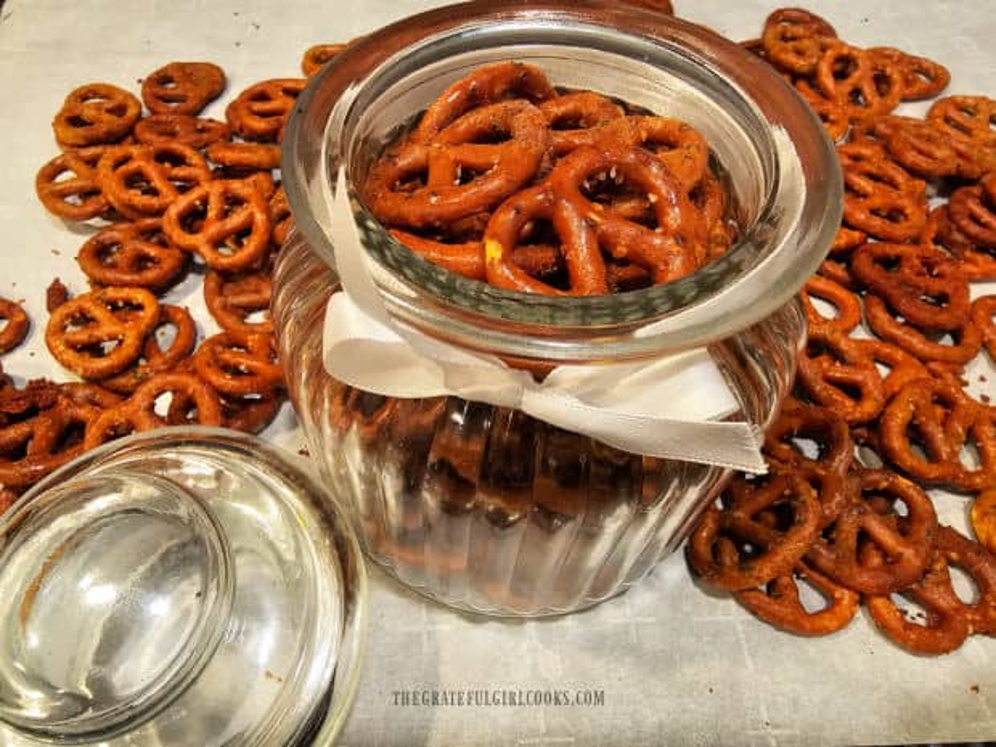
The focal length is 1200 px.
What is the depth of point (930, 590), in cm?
35.5
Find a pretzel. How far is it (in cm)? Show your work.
Position in the image: (455, 153)
Opposite edges: (371, 208), (545, 127)
Apparent size = sqrt((545 - 371)**2 + (208 - 127)**2) = 192 px
Physical size ~ 4.4 cm
Distance = focal length * physical size / apparent size = 1200 * 4.4 / 192 = 27.5 cm
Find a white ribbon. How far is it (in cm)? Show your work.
Position in the image: (561, 397)
Opposite edges: (326, 310), (757, 445)
Apparent size = sqrt((757 - 326)**2 + (445 - 310)**2) = 452 px
Physical size ~ 9.8 cm
Distance = focal length * physical size / apparent size = 1200 * 9.8 / 452 = 26.0 cm
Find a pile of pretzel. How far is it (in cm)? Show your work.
Position in the image: (550, 187)
Opposite edges: (376, 164), (726, 212)
Apparent size = sqrt((726 - 376)**2 + (212 - 164)**2) = 353 px
Physical size ~ 8.1 cm
Distance = focal length * physical size / apparent size = 1200 * 8.1 / 353 = 27.5 cm
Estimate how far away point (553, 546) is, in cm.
31.2
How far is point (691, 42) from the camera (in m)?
0.304
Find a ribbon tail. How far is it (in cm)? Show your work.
Position in the image: (654, 432)
Opposite edges: (522, 404), (763, 458)
Apparent size = sqrt((763 - 522)**2 + (458 - 404)**2) = 247 px
Physical size ~ 5.4 cm
Distance = focal length * physical size / apparent size = 1200 * 5.4 / 247 = 26.2 cm
